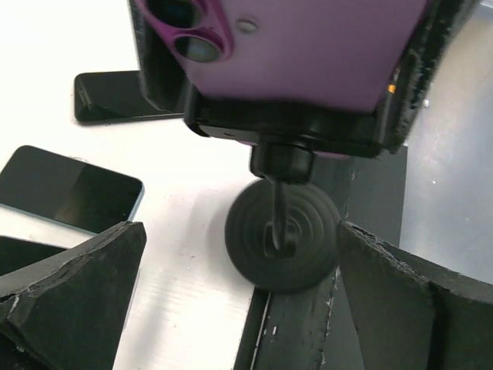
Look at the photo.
Figure out the distance from the fingertips to the black phone near (53, 186). Give it in inches.
10.9 inches
Distance, please: fingertips to the purple phone near (310, 52). Give it in inches.
3.2 inches
